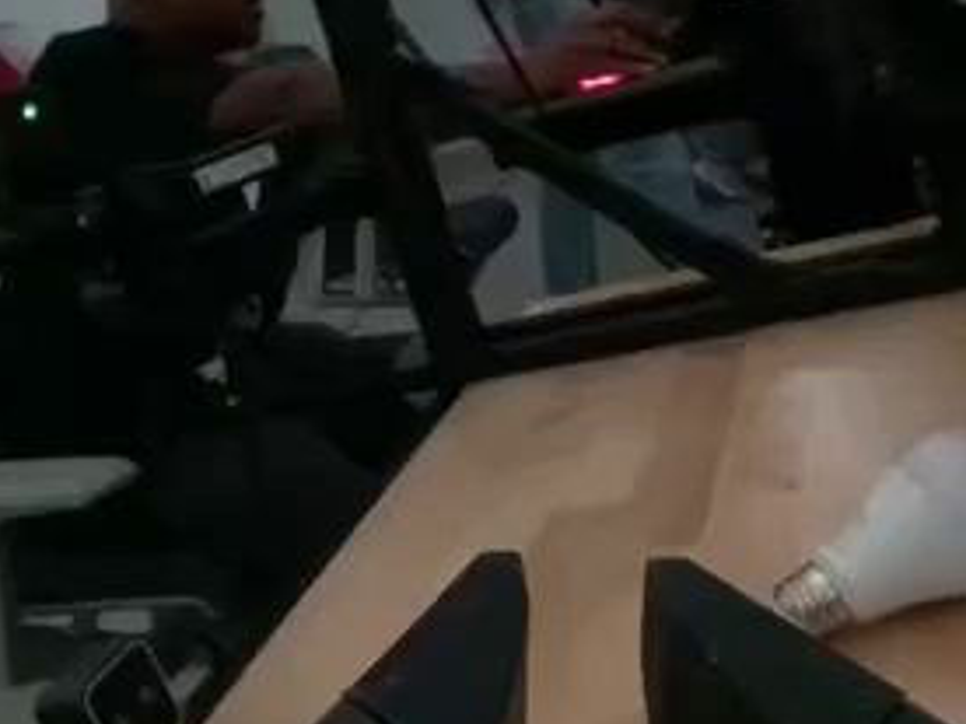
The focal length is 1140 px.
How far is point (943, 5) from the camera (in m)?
0.539
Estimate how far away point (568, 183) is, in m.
0.762
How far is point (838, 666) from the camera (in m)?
0.080
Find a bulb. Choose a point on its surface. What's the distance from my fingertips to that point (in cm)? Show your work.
Where the fingertips would meet: pixel (580, 594), depth ≈ 10.9 cm
Bulb: pixel (943, 536), depth ≈ 39.6 cm
Ahead = object depth - fingertip depth = 39.6 - 10.9 = 28.7 cm
Right of the fingertips ≈ 15.5 cm
Down from the fingertips ≈ 2.9 cm
Distance = √(ahead² + right² + down²) = √(28.7² + 15.5² + 2.9²) = 32.7 cm
